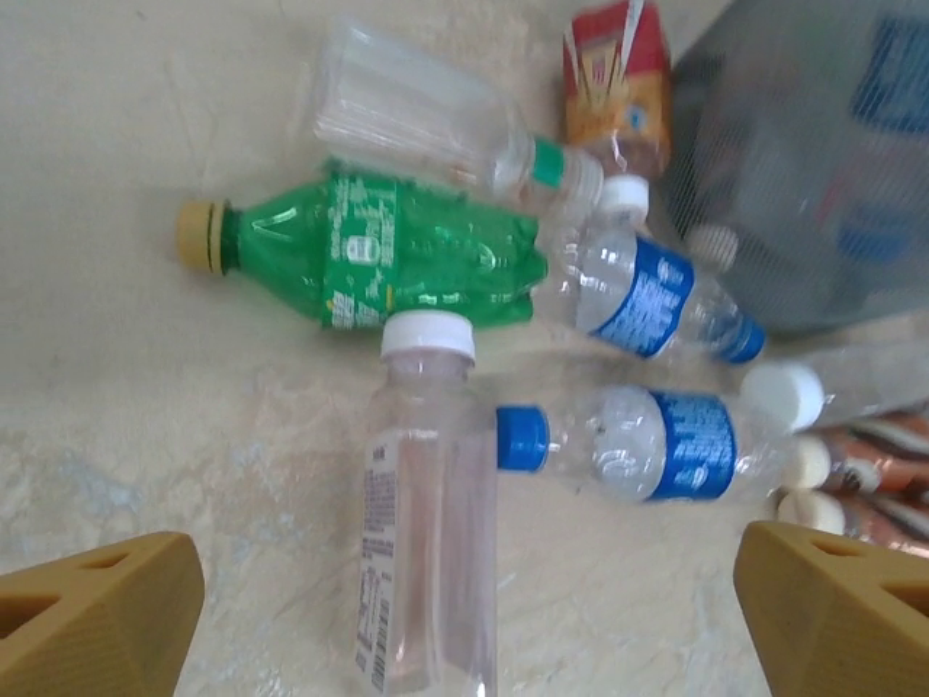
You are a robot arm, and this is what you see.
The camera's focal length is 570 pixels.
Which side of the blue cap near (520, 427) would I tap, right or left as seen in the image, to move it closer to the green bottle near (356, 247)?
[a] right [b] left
[a]
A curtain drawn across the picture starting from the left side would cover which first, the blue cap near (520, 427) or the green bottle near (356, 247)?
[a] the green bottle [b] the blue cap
[a]
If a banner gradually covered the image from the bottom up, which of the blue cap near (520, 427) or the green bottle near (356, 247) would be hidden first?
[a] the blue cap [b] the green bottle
[a]
